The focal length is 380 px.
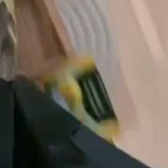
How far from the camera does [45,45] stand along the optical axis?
0.365 metres

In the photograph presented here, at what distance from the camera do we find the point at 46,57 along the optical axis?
36.5 centimetres

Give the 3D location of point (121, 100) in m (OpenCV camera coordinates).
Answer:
(0.033, 0.015, 0.394)

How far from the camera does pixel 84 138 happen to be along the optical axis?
0.075 m

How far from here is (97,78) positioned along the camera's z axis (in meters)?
0.308

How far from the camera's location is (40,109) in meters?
0.087

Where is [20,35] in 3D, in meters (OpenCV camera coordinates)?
(-0.061, -0.047, 0.364)

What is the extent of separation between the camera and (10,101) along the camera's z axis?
90 mm

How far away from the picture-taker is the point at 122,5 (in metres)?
0.404

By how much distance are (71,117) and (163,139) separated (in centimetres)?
32.6

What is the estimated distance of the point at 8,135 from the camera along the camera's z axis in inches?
2.89

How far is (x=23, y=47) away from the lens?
1.190 ft

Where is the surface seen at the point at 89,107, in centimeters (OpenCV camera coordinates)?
(0.3, 1.8, 32.0)
